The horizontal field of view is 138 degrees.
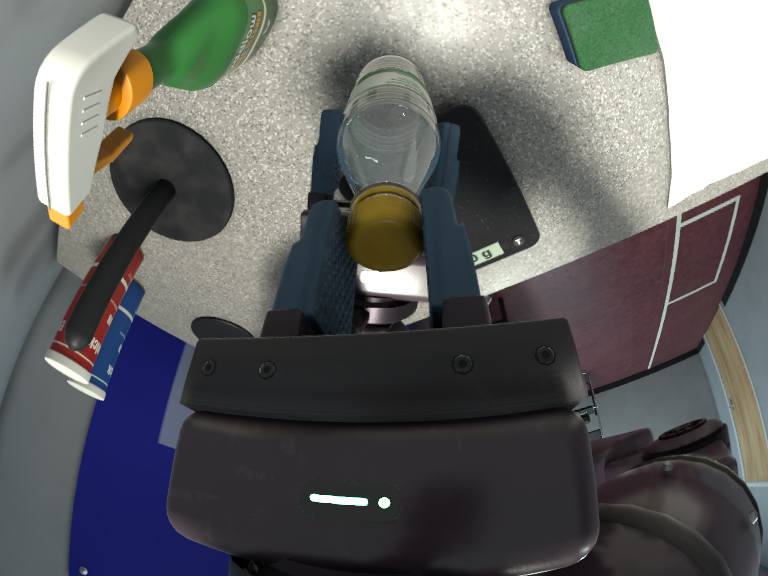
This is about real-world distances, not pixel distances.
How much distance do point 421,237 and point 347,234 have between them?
2.8cm

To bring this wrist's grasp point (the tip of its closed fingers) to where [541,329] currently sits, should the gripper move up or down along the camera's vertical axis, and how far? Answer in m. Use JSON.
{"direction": "down", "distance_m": 0.033}

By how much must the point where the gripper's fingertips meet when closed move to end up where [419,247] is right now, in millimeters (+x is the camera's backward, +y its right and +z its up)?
(8, 13, -8)

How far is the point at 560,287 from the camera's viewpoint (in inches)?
76.14

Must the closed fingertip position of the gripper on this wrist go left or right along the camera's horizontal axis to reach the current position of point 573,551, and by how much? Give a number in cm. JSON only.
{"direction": "right", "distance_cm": 3.2}

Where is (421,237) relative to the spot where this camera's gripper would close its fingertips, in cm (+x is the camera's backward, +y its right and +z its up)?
(1.1, 1.3, -0.5)

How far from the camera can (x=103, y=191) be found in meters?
0.33

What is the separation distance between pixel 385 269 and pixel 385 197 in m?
0.03

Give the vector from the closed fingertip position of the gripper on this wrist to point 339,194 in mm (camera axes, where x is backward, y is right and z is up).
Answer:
(-230, -52, 85)

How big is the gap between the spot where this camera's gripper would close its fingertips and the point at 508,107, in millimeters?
237

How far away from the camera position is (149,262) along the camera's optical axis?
17.98 inches

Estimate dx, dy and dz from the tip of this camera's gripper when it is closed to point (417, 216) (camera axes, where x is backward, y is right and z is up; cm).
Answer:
(1.0, 1.2, 0.3)

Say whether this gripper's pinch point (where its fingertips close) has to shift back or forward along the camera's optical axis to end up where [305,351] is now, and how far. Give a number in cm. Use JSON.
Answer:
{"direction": "back", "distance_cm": 5.9}

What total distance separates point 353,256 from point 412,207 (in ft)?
0.10

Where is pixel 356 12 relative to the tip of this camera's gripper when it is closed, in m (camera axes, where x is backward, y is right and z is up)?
(-0.069, -0.024, 0.208)

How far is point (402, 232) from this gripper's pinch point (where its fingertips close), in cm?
1.5

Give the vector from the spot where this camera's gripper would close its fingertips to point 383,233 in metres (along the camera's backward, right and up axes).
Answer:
(0.013, -0.001, -0.004)

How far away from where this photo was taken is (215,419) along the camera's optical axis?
0.06 m

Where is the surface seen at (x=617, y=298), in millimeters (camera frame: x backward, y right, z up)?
(-2018, 1806, -81)

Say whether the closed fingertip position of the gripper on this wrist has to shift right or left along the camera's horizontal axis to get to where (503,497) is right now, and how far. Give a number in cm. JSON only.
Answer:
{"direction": "right", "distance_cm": 2.0}
